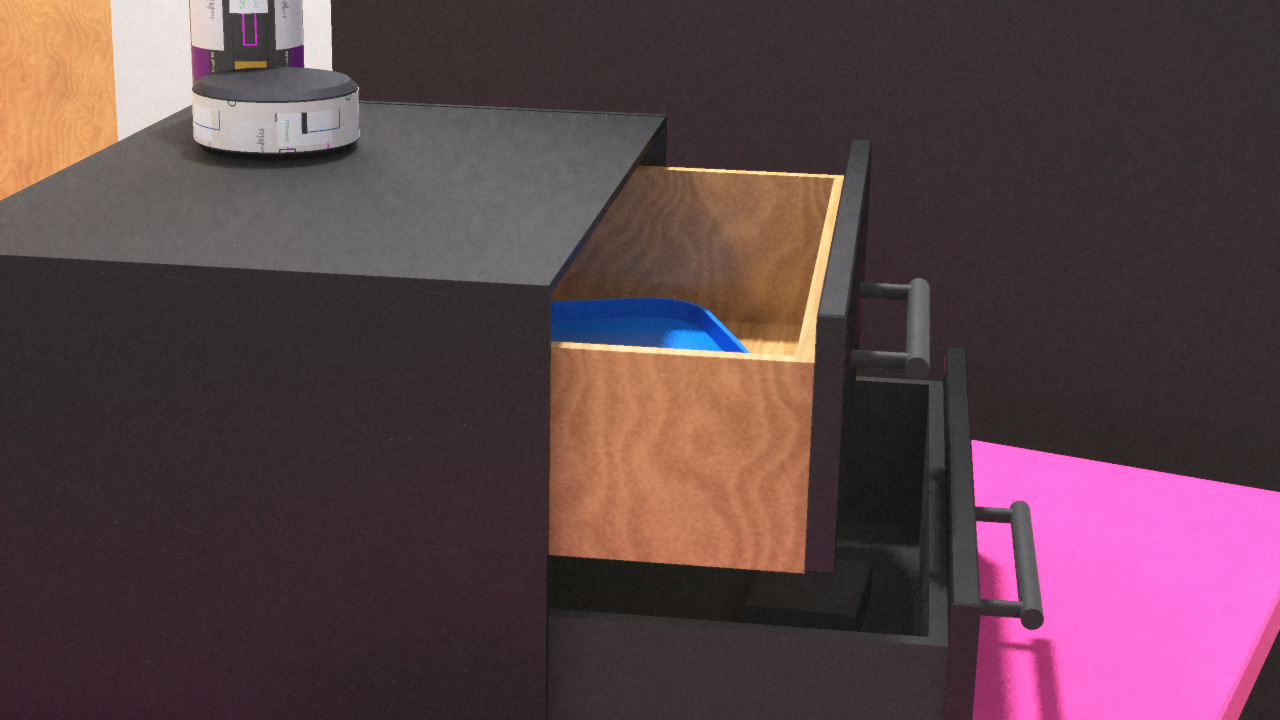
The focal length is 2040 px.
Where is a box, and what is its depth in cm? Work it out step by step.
Location: (812, 597)
Opposite edges: (752, 588), (870, 597)
Span in pixels = sqrt((870 - 752)^2 + (597 - 588)^2) = 118 px
True span: about 6.1 cm
Distance = focal length * true span / span in pixels = 2040 * 6.1 / 118 = 105.5 cm
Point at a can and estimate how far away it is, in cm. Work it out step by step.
Location: (275, 113)
Opposite edges: (193, 114), (358, 114)
Span in pixels = 358 - 193 = 165 px
True span: about 8.3 cm
Distance = focal length * true span / span in pixels = 2040 * 8.3 / 165 = 102.6 cm
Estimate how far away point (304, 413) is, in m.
0.841
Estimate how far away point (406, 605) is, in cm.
86.0
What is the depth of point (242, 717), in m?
0.887
